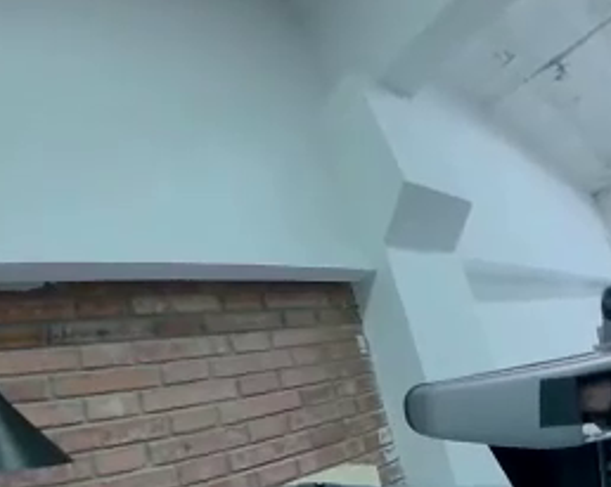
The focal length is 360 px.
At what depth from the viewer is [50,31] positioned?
911 mm

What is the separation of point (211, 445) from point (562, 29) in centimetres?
362.0

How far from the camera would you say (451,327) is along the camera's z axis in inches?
42.79

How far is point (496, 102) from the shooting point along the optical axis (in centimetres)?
304.0

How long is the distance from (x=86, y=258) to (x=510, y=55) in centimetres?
325.0

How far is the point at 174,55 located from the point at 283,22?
30.84 inches

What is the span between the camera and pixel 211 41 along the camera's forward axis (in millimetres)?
1285

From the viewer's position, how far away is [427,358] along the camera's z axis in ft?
3.15

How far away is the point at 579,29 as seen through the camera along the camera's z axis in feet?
7.83

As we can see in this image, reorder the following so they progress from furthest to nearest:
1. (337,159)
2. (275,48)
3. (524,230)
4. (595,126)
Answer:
(595,126), (524,230), (275,48), (337,159)

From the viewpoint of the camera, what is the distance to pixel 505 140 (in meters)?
2.98

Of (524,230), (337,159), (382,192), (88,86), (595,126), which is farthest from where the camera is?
(595,126)

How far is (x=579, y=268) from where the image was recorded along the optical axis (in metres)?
2.62

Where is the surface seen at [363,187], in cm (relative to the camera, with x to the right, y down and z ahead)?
(19.1, -18.8, 118.7)

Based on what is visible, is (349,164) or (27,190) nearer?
(27,190)

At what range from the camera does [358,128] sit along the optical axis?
1.23 metres

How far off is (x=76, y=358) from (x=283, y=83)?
118.1 centimetres

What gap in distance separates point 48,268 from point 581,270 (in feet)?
11.60

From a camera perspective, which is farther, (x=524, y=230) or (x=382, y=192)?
(x=524, y=230)

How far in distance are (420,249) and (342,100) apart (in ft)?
2.06

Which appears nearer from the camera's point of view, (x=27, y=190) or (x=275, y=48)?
(x=27, y=190)

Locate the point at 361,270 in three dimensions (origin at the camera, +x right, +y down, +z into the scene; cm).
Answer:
(17.2, 8.2, 109.2)

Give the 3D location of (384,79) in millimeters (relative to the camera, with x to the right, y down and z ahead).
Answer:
(300, -647, 1348)
